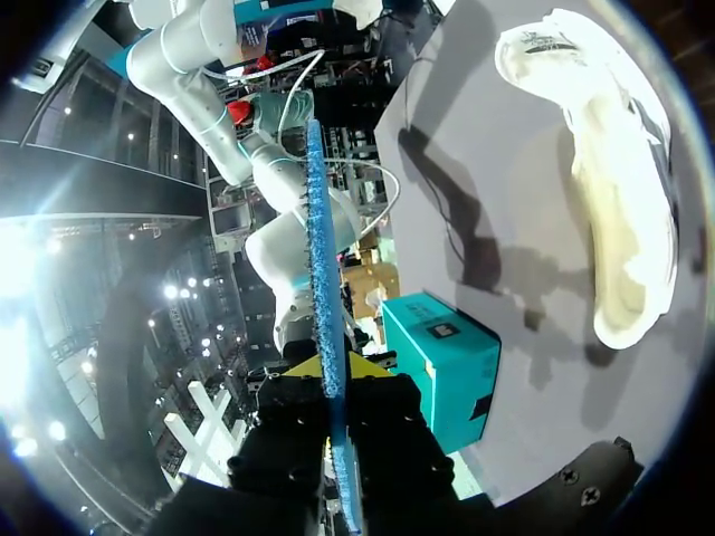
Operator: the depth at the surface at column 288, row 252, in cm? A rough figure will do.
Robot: It's 33 cm away.
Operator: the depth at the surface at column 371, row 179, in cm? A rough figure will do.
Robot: It's 243 cm away.
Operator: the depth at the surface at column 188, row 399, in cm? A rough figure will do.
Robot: It's 408 cm away.
